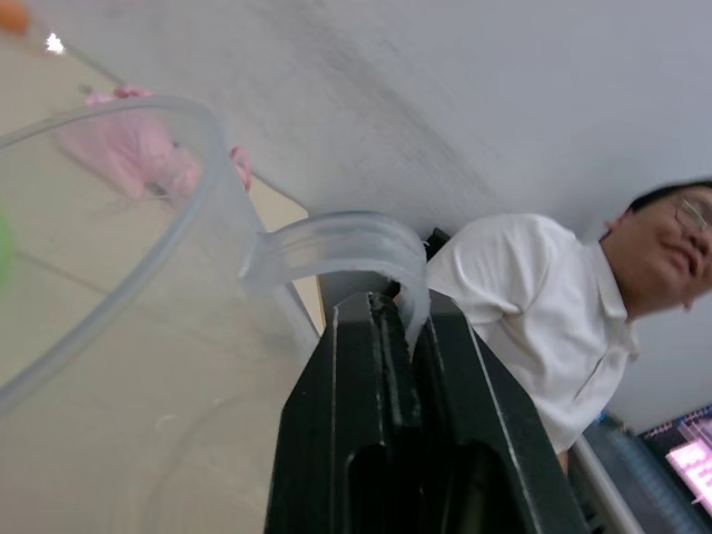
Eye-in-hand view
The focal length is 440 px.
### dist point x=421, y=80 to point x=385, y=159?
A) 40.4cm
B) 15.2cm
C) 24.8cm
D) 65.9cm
B

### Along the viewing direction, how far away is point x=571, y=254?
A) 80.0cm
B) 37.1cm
A

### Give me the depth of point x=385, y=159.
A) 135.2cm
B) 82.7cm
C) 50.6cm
B

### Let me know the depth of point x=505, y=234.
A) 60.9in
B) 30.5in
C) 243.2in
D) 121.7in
B

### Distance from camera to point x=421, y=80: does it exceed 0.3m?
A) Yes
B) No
A

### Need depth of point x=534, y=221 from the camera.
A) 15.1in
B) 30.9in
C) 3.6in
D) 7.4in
B

